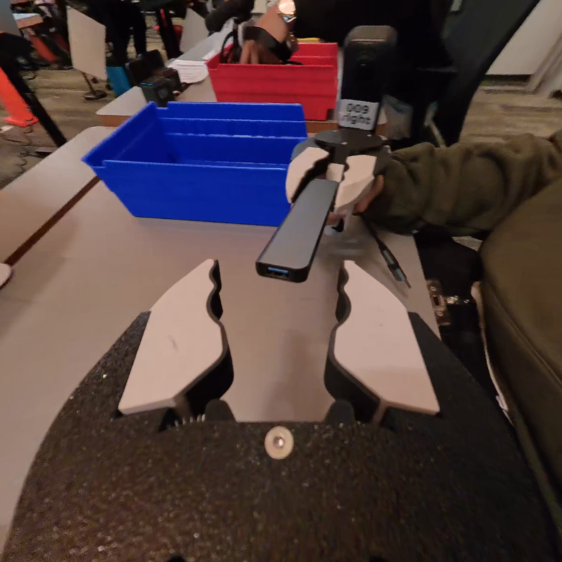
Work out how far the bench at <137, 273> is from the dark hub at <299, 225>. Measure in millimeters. ~280 mm
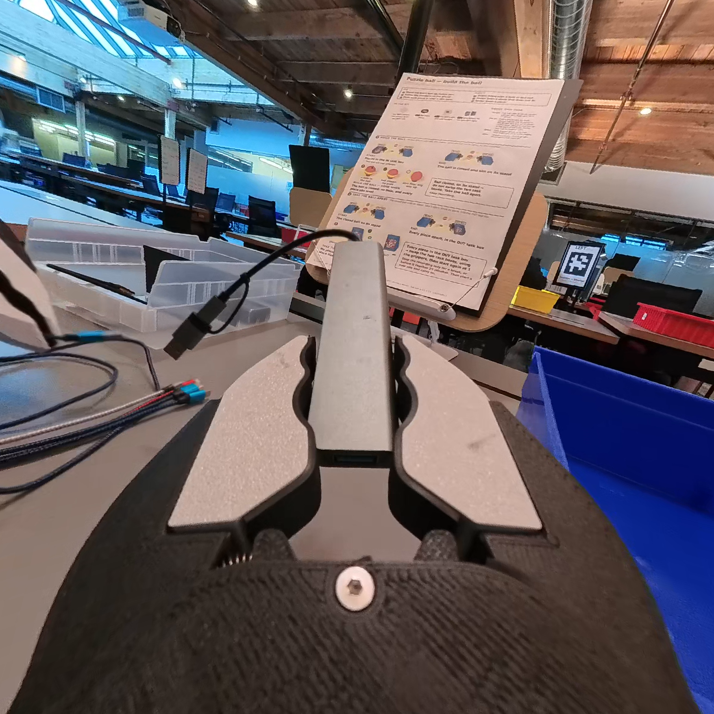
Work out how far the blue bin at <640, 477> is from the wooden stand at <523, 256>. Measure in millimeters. ~299 mm
